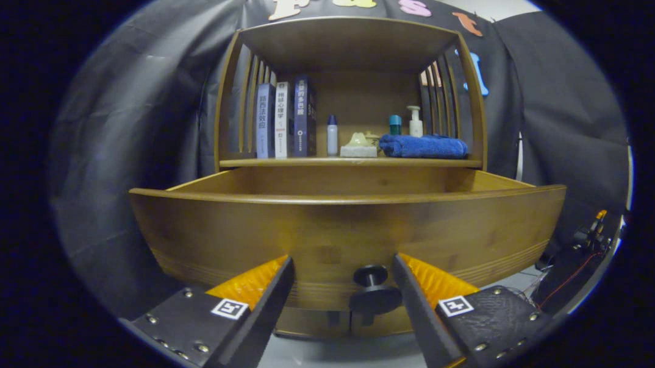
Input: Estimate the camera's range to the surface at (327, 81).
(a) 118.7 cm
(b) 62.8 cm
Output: b
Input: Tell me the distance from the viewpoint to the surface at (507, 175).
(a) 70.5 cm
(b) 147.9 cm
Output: a
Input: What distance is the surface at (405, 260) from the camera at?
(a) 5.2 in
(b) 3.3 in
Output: a
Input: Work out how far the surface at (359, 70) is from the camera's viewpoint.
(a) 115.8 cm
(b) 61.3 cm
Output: b
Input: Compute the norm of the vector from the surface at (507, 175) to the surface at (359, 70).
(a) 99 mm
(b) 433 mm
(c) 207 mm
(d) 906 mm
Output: d
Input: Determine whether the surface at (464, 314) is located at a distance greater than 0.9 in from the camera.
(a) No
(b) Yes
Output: b
